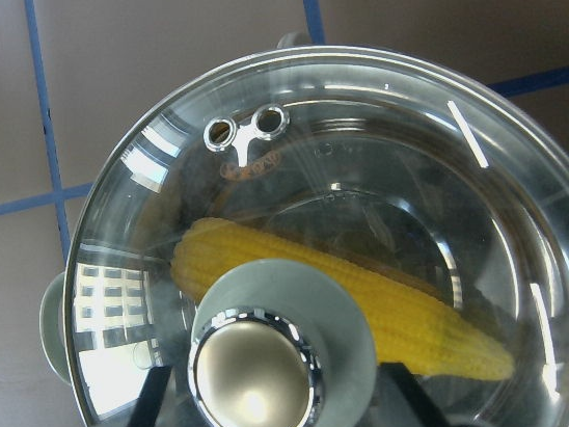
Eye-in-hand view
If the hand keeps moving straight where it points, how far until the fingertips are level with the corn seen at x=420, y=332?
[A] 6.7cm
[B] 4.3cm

B

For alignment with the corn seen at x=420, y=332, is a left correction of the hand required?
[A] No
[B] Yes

A

